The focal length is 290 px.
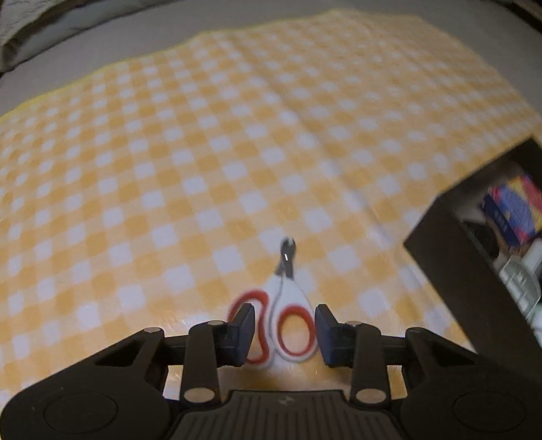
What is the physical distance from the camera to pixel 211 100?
321 mm

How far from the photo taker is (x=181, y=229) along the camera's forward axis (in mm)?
229

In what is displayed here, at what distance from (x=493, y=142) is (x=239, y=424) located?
413 millimetres

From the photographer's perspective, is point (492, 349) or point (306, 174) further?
point (306, 174)

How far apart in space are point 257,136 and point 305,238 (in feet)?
0.405

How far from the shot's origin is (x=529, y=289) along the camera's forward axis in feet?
0.560

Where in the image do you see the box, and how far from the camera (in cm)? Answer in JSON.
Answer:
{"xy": [461, 262], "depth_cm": 16.4}

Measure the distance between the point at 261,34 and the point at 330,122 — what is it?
24.5cm

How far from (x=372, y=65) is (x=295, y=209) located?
0.280 meters

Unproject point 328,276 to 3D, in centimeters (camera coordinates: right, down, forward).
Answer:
(4.2, 4.1, 21.0)

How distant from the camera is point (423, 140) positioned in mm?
284

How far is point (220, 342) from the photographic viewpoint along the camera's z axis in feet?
0.345

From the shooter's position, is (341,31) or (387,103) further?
(341,31)

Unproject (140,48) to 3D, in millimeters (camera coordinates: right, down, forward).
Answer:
(-231, -305, 410)

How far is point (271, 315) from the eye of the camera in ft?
0.634

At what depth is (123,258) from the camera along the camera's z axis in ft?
0.688

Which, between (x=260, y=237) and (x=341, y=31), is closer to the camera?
(x=260, y=237)

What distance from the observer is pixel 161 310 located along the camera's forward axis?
0.621ft
